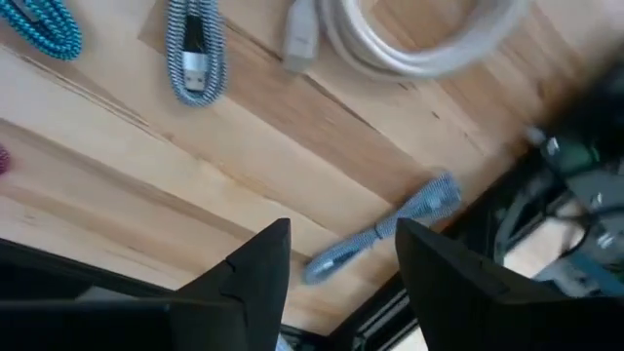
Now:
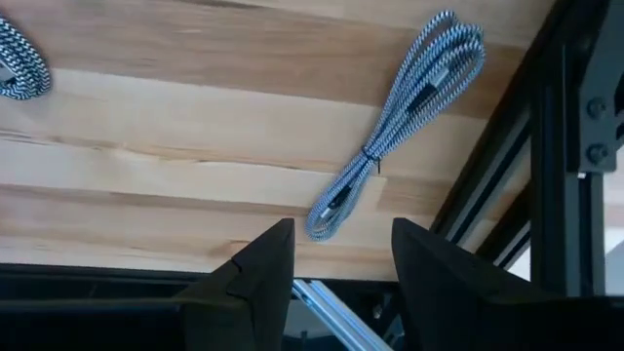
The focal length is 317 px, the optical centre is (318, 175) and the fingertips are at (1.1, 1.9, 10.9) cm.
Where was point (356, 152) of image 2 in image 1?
[366, 228]
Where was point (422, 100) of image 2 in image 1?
[423, 213]
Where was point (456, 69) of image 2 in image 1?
[445, 203]
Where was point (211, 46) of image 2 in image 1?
[332, 132]
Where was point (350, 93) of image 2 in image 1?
[382, 191]
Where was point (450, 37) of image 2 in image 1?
[447, 186]
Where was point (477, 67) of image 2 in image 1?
[455, 207]
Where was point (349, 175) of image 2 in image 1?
[359, 242]
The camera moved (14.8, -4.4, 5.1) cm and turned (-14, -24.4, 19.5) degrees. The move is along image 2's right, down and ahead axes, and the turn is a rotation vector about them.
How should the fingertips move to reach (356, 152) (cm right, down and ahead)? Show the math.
Same point in image 1: (366, 228)
Lens distortion: small
Without the rotation = (366, 228) rotated by (14, 24.4, -19.5) degrees = (526, 104)
Disparity in x = 526 - 356 = 170 px
Pixels from centre = 526 - 318 = 208 px
Depth = (focal length * move right - pixels from centre * move ahead) / disparity = (317 * 14.8 - 208 * 5.1) / 170 = (4691.6 - 1060.8) / 170 = 3630.8 / 170 = 21.4 cm
Right of the camera = (x - centre x) * depth / focal length = (356 - 318) * 21.4 / 317 = 2.6 cm
Down from the camera = (y - centre y) * depth / focal length = (152 - 175) * 21.4 / 317 = -1.6 cm
From the fingertips = (right, down, depth) - fingertips = (2.6, -1.6, 21.4) - (1.1, 1.9, 10.9) = (1.5, -3.5, 10.5) cm
Between the fingers? no
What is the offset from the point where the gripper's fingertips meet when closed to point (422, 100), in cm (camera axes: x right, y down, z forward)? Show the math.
Same point in image 1: (423, 213)
Lens distortion: small
Without the rotation = (423, 213) rotated by (14, 24.4, -19.5) degrees = (607, 58)
Disparity in x = 607 - 422 = 185 px
Pixels from centre = 607 - 318 = 289 px
Depth = (focal length * move right - pixels from centre * move ahead) / disparity = (317 * 14.8 - 289 * 5.1) / 185 = (4691.6 - 1473.9) / 185 = 3217.7 / 185 = 17.4 cm
Right of the camera = (x - centre x) * depth / focal length = (422 - 318) * 17.4 / 317 = 5.7 cm
Down from the camera = (y - centre y) * depth / focal length = (100 - 175) * 17.4 / 317 = -4.1 cm
From the fingertips = (right, down, depth) - fingertips = (5.7, -4.1, 17.4) - (1.1, 1.9, 10.9) = (4.6, -6.0, 6.5) cm
Between the fingers? no
